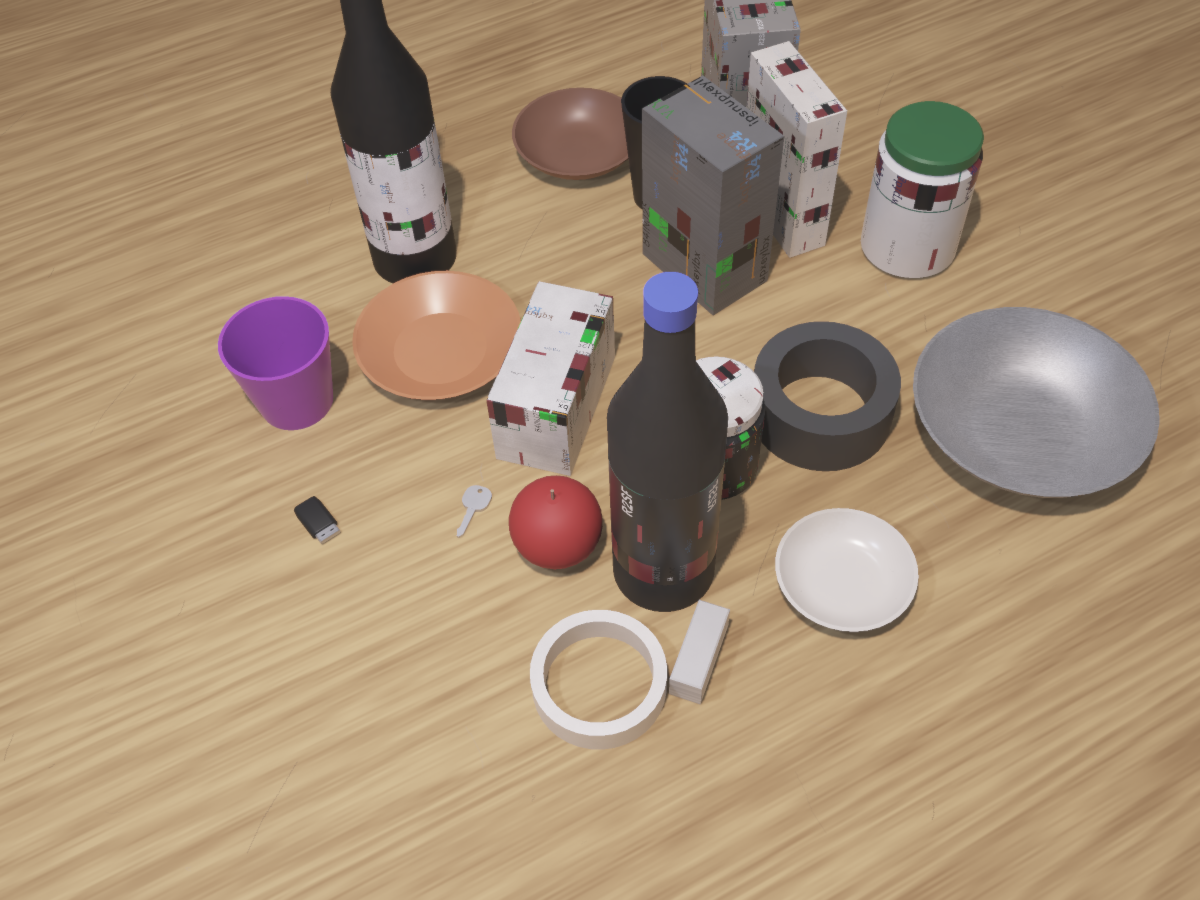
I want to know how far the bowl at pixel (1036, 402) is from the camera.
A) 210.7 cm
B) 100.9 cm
B)

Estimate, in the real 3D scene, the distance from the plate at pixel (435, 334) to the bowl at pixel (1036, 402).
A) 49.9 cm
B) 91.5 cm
A)

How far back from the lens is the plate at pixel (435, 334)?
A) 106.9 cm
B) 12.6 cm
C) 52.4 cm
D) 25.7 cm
A)

